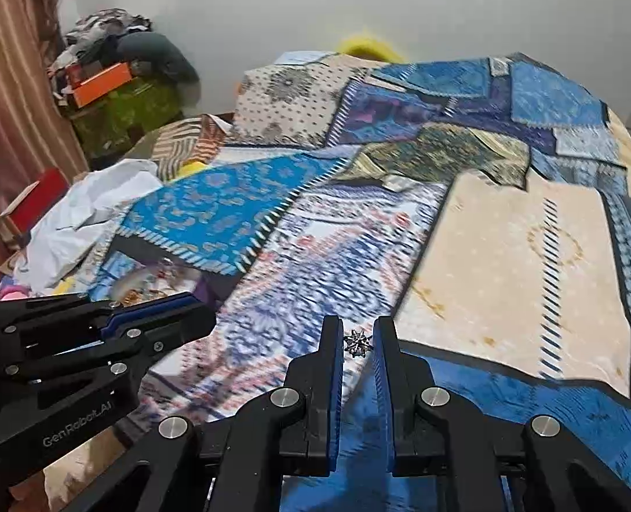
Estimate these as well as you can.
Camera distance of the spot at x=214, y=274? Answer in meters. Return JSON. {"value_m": 0.341}
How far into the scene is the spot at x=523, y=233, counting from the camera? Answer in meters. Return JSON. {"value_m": 0.270}
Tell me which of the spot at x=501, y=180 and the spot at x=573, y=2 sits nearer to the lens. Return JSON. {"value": "spot at x=501, y=180"}
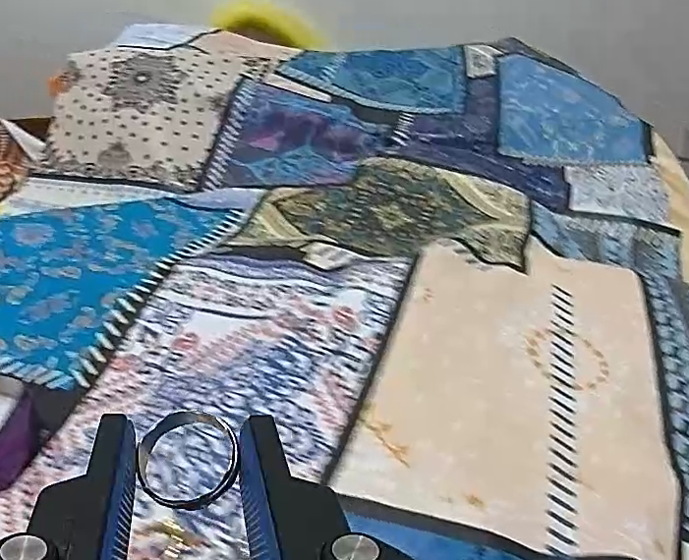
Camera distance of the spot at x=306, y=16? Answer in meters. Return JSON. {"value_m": 1.438}
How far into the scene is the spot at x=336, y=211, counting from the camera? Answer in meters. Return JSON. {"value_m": 0.507}
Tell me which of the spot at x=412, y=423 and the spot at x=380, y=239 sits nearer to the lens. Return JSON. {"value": "spot at x=412, y=423"}
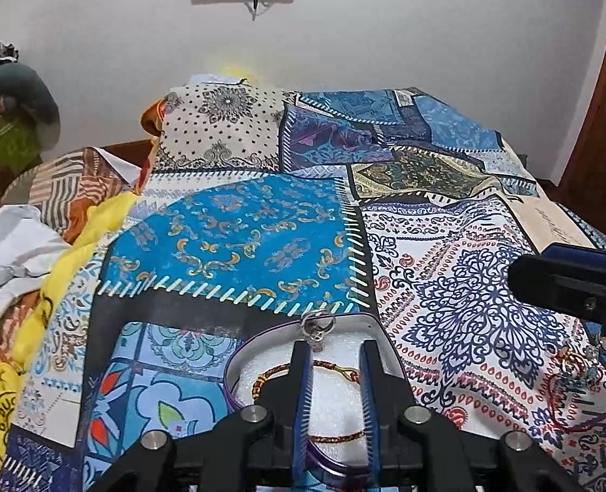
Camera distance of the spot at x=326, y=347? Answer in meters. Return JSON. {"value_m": 0.189}
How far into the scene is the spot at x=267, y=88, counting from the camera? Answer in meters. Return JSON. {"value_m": 0.648}
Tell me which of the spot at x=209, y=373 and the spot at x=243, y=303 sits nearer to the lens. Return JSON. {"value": "spot at x=209, y=373"}
